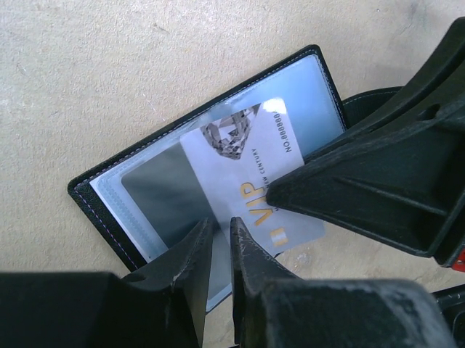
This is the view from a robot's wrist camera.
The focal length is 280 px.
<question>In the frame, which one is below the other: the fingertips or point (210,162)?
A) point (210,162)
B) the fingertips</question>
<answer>B)</answer>
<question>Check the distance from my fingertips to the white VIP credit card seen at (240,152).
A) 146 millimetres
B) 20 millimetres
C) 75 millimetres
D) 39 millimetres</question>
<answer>D)</answer>
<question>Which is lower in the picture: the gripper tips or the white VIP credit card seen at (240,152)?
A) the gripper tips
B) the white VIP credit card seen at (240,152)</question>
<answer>A)</answer>
